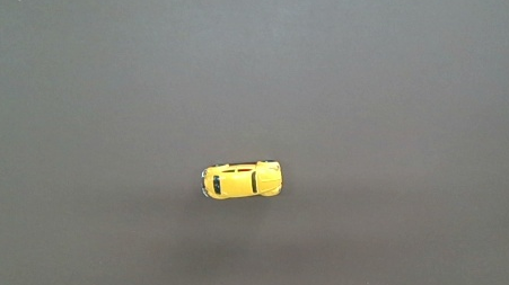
Could a parallel gripper set to 0.026 m close around the yellow beetle car? Yes or no? no
